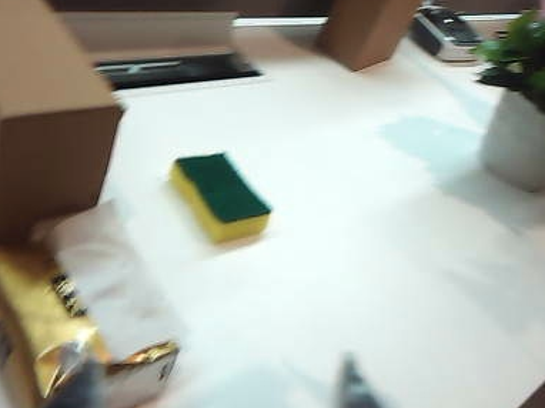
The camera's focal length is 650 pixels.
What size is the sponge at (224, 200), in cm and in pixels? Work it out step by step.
True span ≈ 10.7 cm
Opposite edges: (193, 157), (248, 234)
Apparent span = √((248 - 193)² + (234 - 157)²) = 95 px
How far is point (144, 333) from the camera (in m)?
0.475
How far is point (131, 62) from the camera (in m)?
0.902
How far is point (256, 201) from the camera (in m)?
0.695
